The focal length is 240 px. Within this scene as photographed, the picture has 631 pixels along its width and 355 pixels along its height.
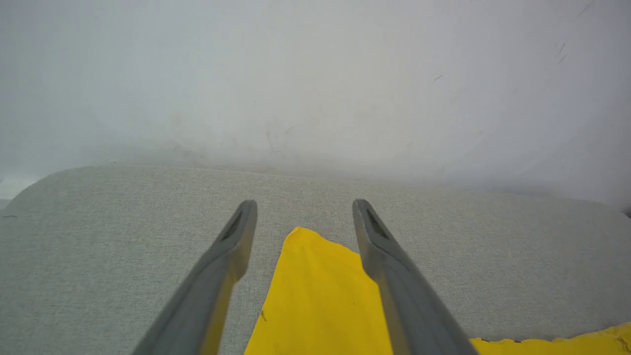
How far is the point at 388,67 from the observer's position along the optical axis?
0.349 m

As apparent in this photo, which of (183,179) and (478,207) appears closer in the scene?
(183,179)

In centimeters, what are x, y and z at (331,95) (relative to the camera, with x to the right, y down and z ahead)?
(2.7, -11.8, 38.0)

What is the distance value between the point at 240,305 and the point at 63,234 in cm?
20.1

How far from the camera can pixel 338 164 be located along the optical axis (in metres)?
0.494

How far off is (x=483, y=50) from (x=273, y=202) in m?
0.367

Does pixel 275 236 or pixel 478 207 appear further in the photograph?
pixel 478 207

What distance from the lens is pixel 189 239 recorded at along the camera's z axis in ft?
0.870

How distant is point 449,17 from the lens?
0.304m

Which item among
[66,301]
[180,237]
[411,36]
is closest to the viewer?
[66,301]

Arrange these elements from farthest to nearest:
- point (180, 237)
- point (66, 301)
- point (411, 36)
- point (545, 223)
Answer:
1. point (545, 223)
2. point (411, 36)
3. point (180, 237)
4. point (66, 301)

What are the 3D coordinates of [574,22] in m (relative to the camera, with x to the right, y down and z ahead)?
(0.361, -0.206, 0.307)

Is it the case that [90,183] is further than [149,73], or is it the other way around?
[149,73]

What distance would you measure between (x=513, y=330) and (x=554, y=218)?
0.864 ft

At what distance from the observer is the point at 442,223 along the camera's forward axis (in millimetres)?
339

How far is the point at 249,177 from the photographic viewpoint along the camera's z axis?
349 millimetres

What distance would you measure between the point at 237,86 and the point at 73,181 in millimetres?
243

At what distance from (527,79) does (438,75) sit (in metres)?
0.153

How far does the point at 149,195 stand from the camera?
11.71 inches

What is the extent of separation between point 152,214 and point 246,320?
0.166 metres

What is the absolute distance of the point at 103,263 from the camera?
0.226 m

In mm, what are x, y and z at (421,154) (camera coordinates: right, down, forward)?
(215, -32, 481)

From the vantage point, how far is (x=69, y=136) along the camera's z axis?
41.9cm
